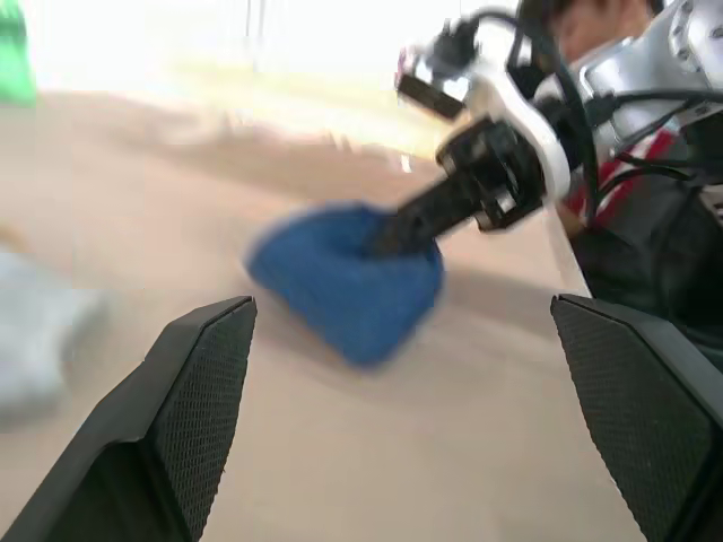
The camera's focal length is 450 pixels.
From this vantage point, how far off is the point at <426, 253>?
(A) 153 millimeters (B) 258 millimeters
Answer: (B) 258 millimeters
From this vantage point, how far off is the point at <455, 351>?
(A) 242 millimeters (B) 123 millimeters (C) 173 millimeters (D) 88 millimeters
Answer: (A) 242 millimeters
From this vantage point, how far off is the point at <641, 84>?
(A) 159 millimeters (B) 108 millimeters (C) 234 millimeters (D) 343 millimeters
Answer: (C) 234 millimeters
